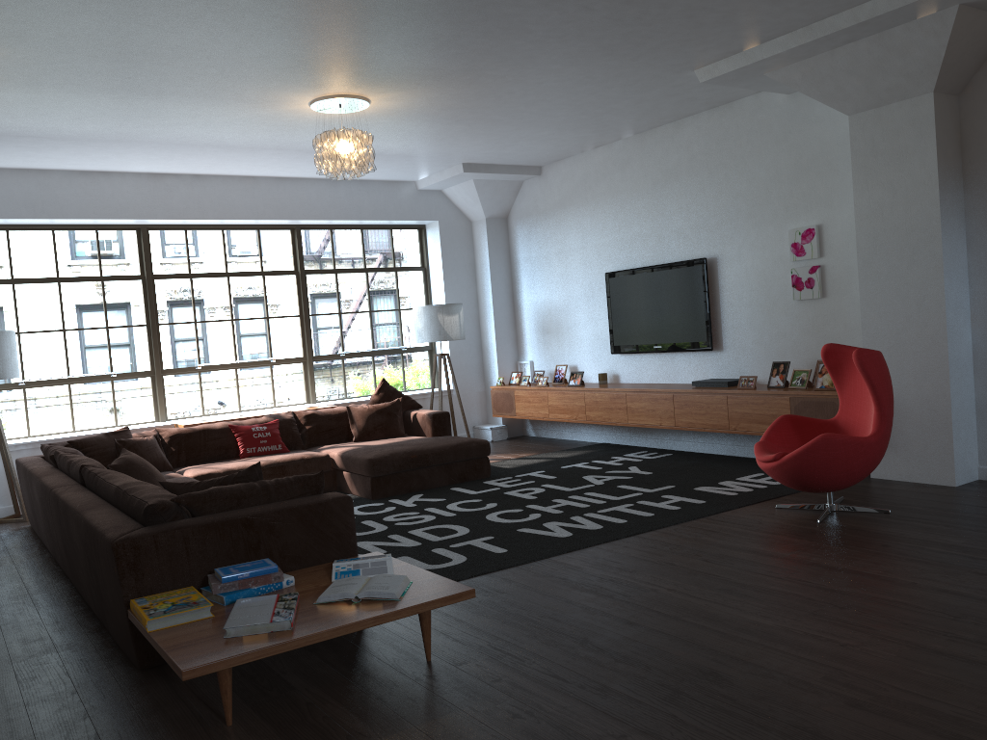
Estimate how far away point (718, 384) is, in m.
7.30
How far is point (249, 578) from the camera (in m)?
3.50
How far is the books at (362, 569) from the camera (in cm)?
372.8
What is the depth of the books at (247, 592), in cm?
351.5
